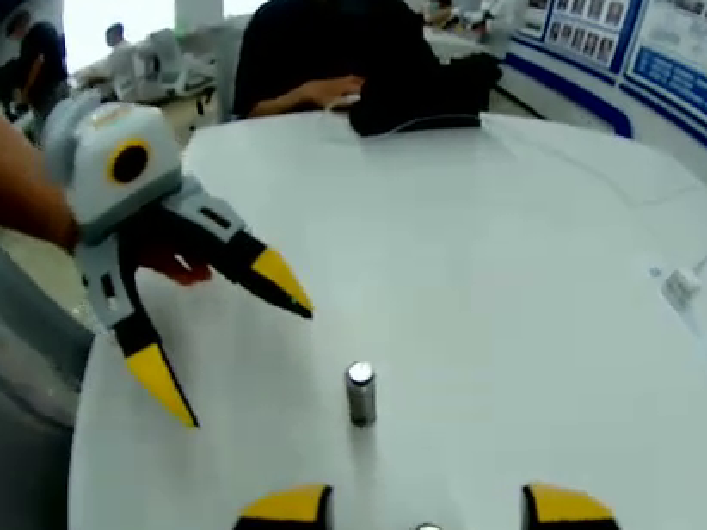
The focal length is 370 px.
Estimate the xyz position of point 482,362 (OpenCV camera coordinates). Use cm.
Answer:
(9.1, 6.9, 24.0)

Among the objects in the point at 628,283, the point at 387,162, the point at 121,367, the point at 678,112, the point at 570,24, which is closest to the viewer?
the point at 121,367

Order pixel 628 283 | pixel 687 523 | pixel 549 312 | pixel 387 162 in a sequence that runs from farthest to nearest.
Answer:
1. pixel 387 162
2. pixel 628 283
3. pixel 549 312
4. pixel 687 523

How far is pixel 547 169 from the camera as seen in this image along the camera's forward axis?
0.484 meters

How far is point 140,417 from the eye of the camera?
0.700 ft

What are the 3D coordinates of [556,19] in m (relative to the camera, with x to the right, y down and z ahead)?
(1.682, -2.416, 2.434)

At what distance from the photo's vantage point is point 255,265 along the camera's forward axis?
8.34 inches

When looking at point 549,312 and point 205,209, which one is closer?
point 205,209

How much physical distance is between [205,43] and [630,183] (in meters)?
3.152

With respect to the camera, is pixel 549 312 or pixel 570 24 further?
pixel 570 24

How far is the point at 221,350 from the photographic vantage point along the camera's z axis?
0.840 feet

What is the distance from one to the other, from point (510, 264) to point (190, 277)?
27.6 cm

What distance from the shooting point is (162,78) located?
2.061m

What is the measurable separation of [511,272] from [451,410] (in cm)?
15.4

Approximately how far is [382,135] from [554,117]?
3.007m

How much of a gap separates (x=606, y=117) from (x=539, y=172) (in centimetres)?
248.9

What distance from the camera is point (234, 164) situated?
48.3 cm

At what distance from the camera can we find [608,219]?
0.390 meters

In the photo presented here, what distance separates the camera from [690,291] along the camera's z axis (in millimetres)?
251

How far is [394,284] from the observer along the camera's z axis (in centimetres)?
30.0

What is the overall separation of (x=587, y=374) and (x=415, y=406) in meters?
0.140

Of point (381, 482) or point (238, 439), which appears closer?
point (381, 482)

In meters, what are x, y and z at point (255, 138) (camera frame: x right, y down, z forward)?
(-0.165, -0.206, 0.552)
